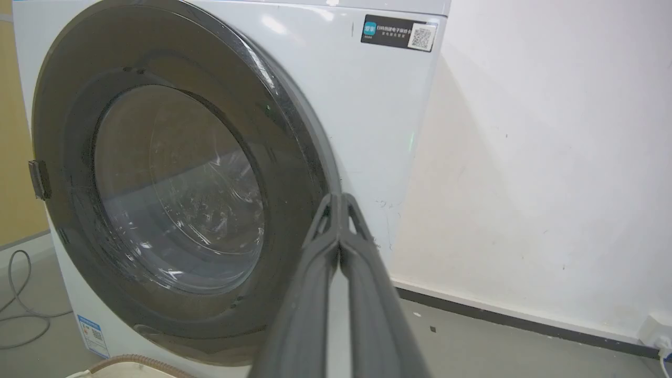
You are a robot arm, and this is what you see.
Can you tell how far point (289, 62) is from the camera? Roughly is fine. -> 0.26 m.
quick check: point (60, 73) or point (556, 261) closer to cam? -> Point (60, 73).
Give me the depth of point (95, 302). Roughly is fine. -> 0.48 m.
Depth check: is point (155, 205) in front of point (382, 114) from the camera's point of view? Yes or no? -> No.
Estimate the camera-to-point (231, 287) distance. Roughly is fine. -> 0.37 m.
